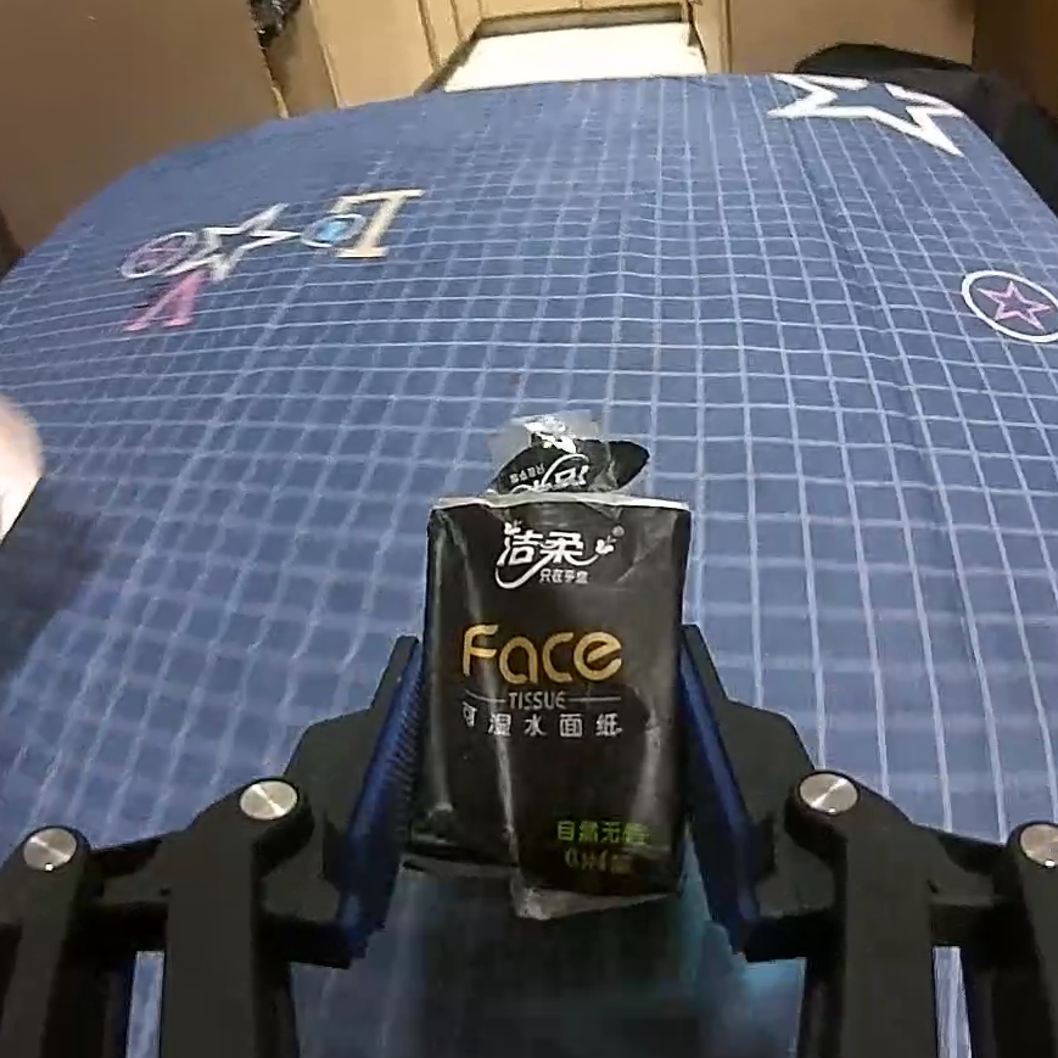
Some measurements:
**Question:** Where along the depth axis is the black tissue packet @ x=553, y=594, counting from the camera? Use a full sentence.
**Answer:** From the viewpoint of this photo, the black tissue packet @ x=553, y=594 is 11.1 centimetres away.

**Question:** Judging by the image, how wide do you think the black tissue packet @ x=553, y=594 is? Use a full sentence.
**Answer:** A gripper closing on the black tissue packet @ x=553, y=594 needs an opening of about 3.7 centimetres.

